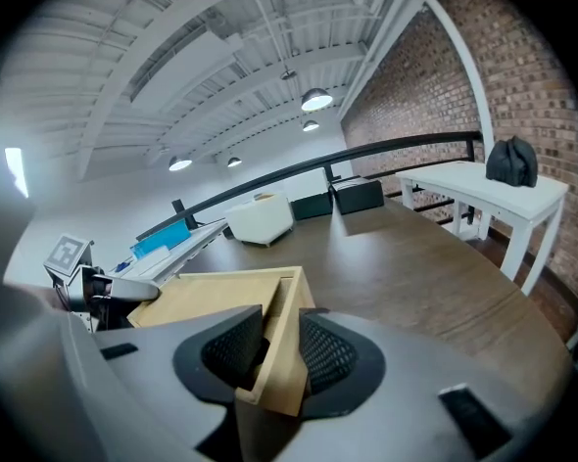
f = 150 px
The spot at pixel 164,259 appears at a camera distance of 65.9 cm.
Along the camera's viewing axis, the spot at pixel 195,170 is 488.7 cm out.
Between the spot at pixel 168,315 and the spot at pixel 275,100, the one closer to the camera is the spot at pixel 168,315.
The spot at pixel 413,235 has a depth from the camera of 25.5 cm.
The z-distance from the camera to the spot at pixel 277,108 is 376.6 cm.
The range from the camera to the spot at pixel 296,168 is 108.4 cm.
